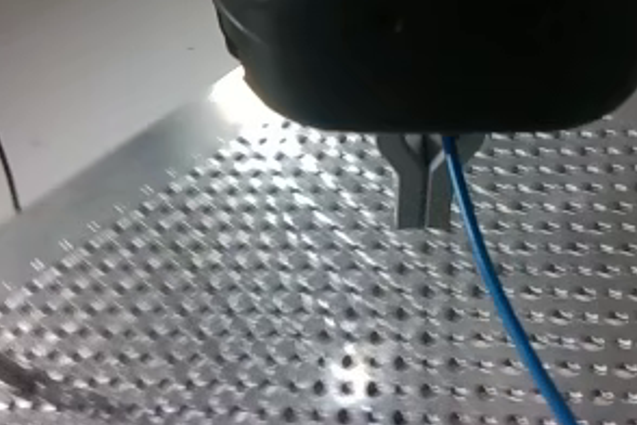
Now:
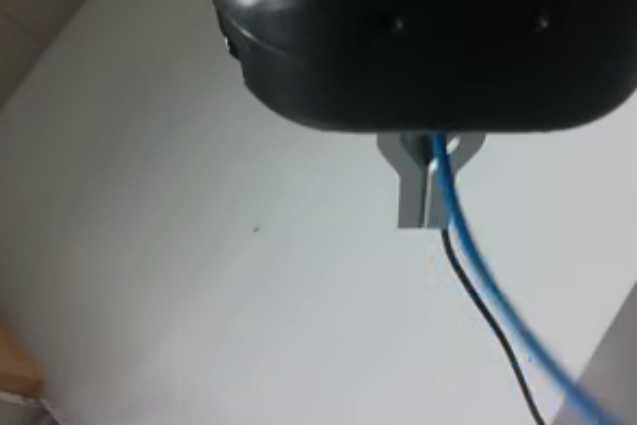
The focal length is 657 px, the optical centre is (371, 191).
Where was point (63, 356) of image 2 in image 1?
out of view
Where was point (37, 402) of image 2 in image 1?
out of view
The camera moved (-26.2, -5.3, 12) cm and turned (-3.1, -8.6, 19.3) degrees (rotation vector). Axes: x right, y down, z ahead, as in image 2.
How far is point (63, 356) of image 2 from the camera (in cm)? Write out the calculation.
Match in image 1: out of view, so can't triangulate
Estimated depth ≈ 147.2 cm
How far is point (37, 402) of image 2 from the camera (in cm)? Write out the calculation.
Match in image 1: out of view, so can't triangulate
Estimated depth ≈ 138.4 cm
